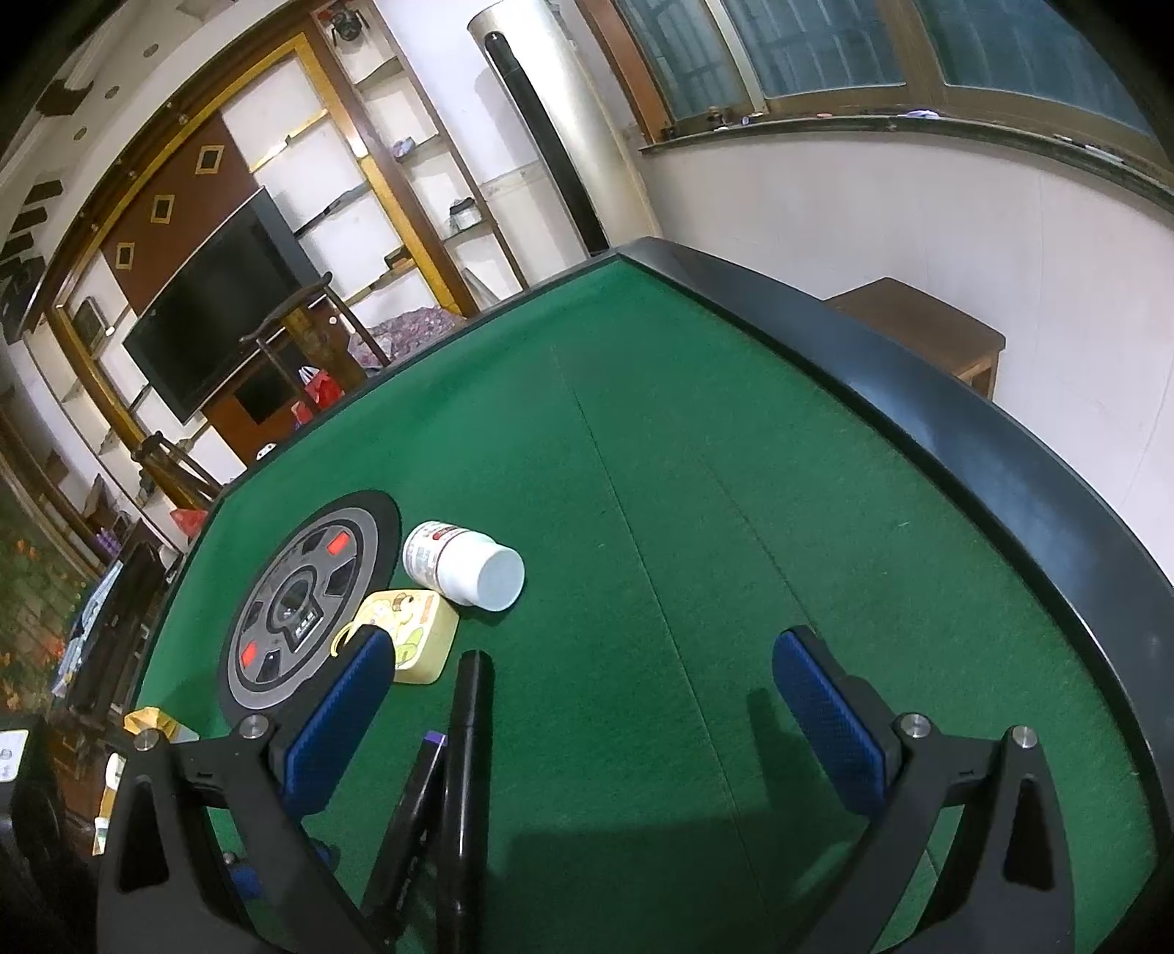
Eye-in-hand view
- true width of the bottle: 3 centimetres
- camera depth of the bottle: 19 centimetres
